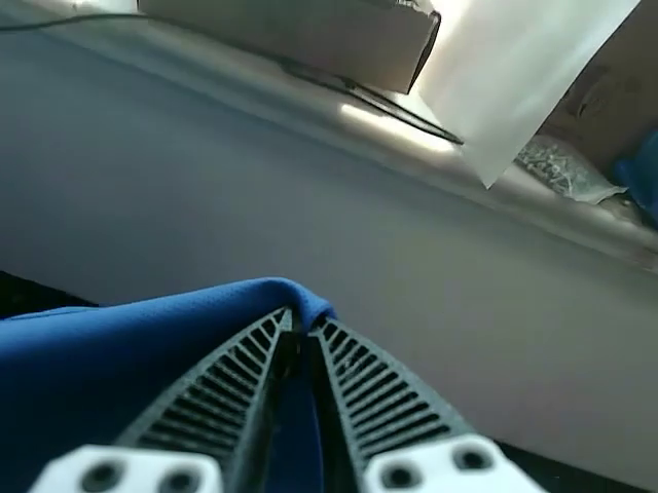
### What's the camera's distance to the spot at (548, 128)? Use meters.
Around 0.377m

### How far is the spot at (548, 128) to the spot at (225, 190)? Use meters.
Around 0.265m

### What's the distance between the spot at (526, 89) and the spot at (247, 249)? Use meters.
Around 0.249m

